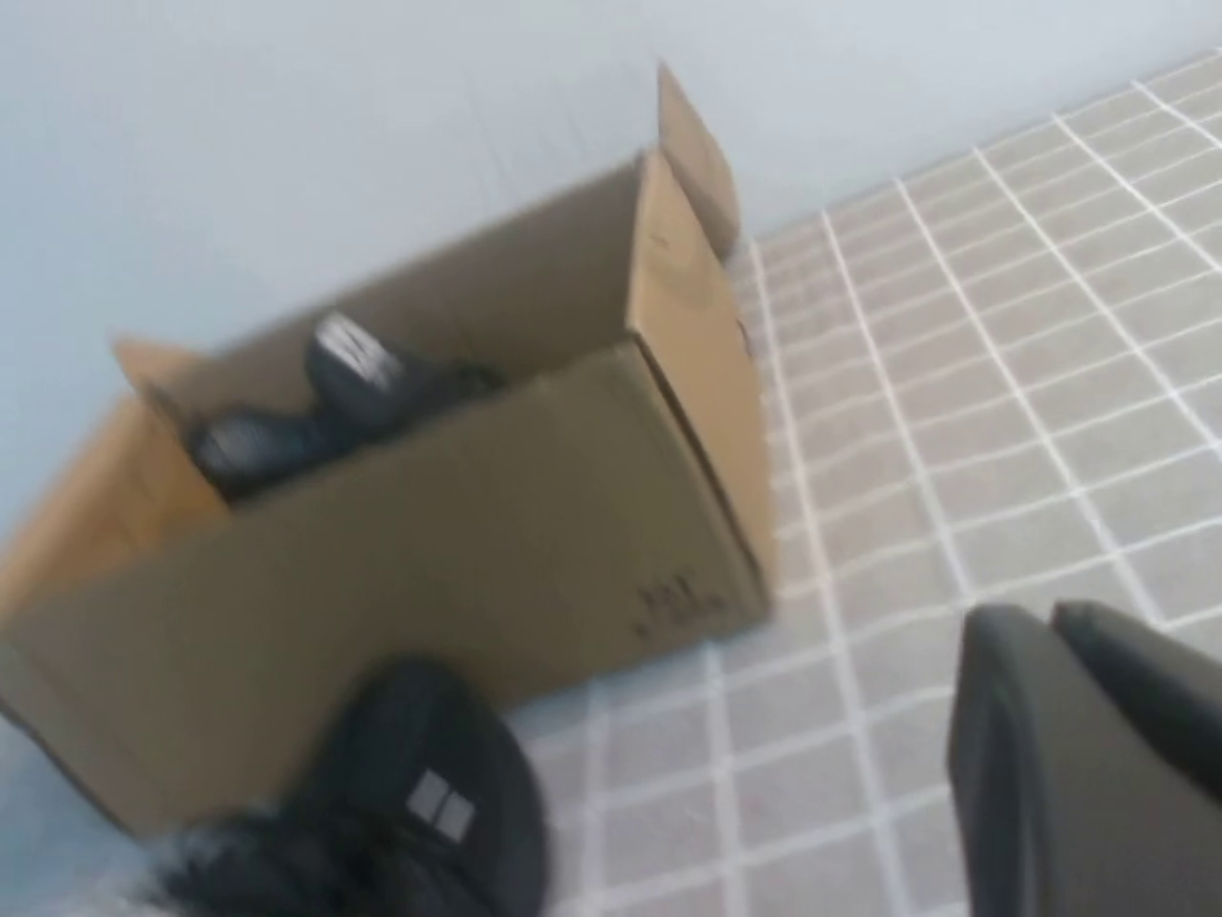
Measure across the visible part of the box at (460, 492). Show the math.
Actual size ~ 36.0 cm
Edges: (41, 740), (739, 327)
Apparent size = sqrt((739 - 41)**2 + (740 - 327)**2) = 811 px
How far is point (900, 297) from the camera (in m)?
0.602
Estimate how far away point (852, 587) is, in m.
0.431
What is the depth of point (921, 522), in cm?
44.5
